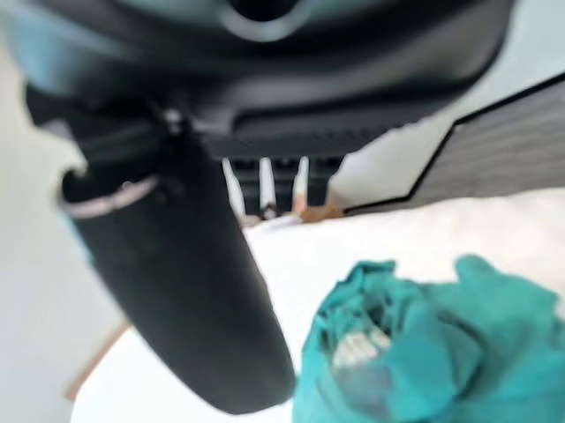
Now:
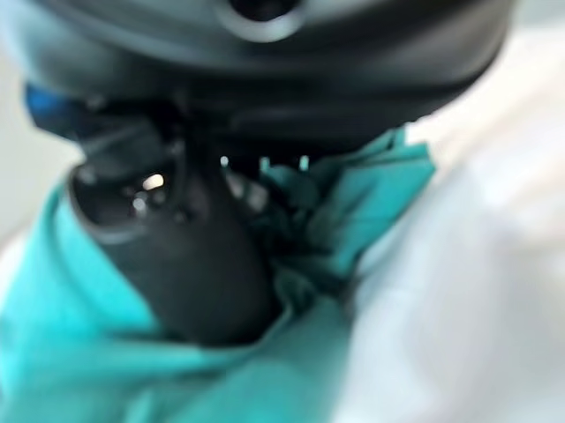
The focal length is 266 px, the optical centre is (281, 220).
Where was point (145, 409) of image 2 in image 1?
out of view
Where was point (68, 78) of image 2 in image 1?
on the gripper
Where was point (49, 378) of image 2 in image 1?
out of view
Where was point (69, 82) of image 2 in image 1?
on the gripper
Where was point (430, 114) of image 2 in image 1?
on the gripper
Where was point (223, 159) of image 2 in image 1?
on the gripper
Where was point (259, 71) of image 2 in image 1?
on the gripper
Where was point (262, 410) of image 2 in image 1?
out of view
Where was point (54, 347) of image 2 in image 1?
out of view
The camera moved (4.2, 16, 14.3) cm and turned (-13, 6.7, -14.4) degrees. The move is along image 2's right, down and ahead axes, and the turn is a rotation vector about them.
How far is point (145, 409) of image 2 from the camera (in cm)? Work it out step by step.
Match in image 1: out of view, so can't triangulate
Depth ≈ 10.0 cm
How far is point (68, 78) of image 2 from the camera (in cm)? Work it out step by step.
Match in image 1: it moves with the camera, so can't triangulate
Depth ≈ 5.0 cm
